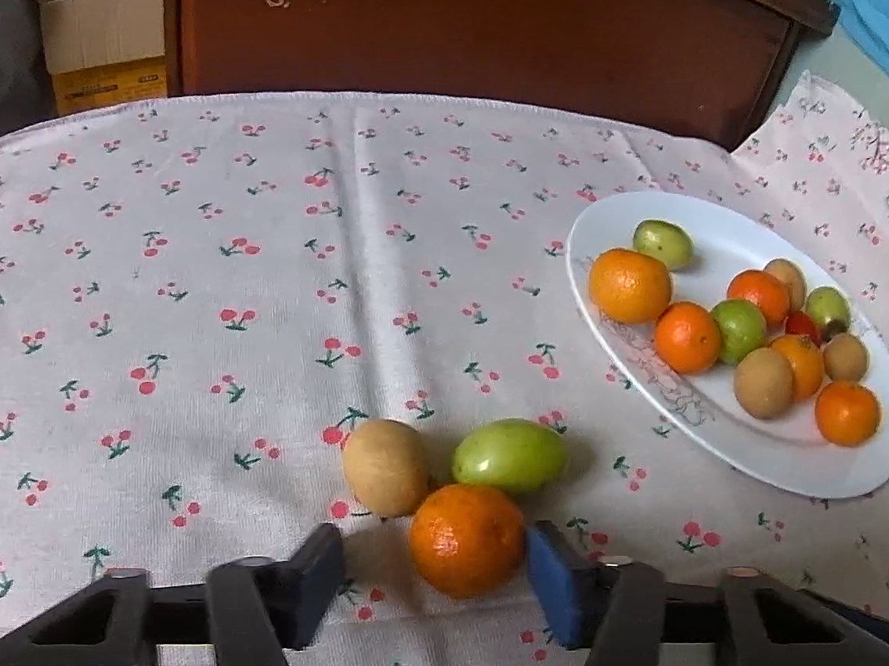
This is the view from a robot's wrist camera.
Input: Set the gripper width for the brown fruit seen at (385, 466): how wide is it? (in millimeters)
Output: ~25 millimeters
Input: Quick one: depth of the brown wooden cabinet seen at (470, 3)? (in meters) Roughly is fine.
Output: ~0.31 meters
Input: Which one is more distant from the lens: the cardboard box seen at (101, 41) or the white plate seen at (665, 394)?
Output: the cardboard box
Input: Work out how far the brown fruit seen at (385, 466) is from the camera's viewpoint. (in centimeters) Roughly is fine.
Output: ~17 centimeters
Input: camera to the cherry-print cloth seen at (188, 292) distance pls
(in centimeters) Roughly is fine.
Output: ~22 centimeters
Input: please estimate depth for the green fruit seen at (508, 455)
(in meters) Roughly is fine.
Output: ~0.17 meters
